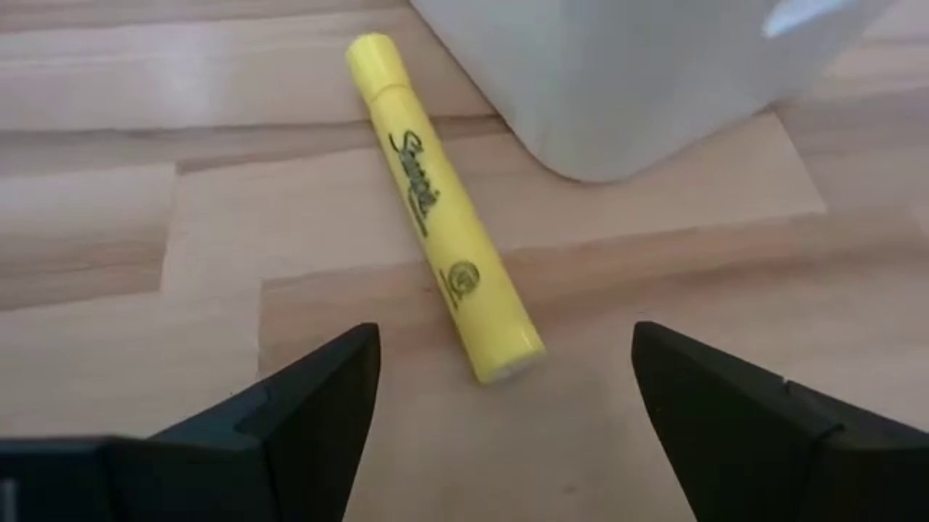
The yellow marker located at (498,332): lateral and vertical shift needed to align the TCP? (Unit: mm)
left: 3 mm; up: 2 mm

